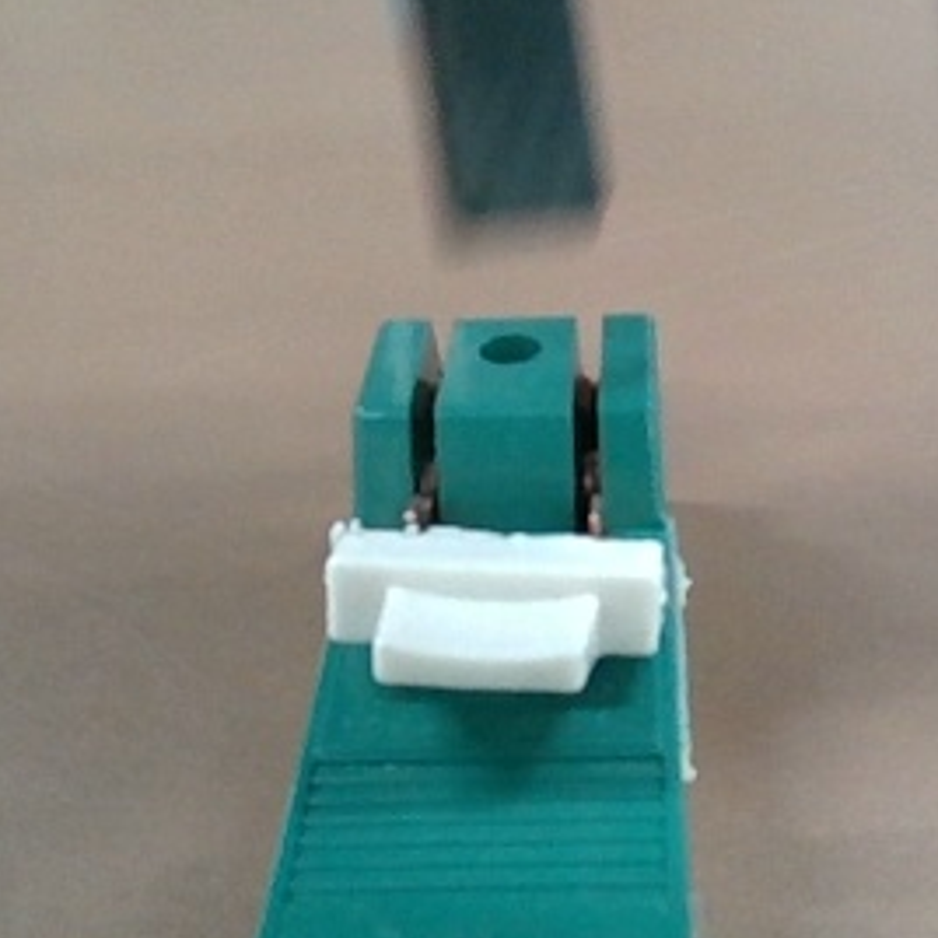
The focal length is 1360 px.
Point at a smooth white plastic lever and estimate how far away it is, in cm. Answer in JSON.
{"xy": [498, 607], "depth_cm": 15.9}
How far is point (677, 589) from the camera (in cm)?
18.5
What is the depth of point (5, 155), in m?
0.41
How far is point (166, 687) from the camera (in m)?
0.21
